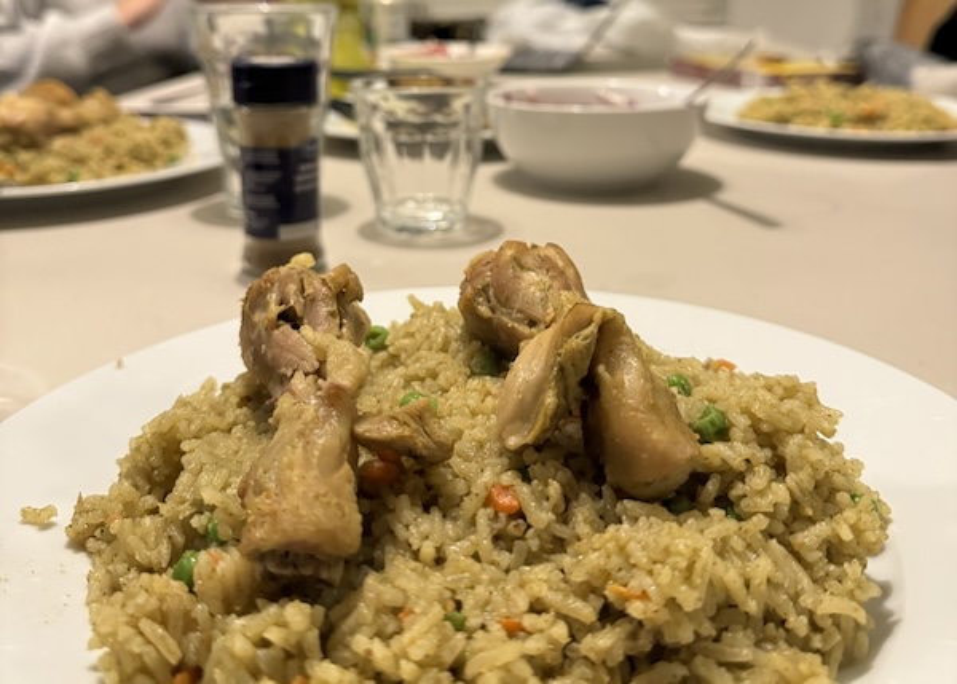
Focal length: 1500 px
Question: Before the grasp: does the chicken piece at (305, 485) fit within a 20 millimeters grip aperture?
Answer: No.

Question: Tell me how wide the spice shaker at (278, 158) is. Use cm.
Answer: Roughly 3.9 centimeters.

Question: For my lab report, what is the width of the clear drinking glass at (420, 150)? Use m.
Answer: Roughly 0.071 meters.

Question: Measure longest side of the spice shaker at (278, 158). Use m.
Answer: Roughly 0.105 meters.

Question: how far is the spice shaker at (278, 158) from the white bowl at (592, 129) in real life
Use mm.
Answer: Roughly 211 millimeters.

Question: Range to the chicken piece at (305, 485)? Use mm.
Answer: Roughly 504 millimeters.

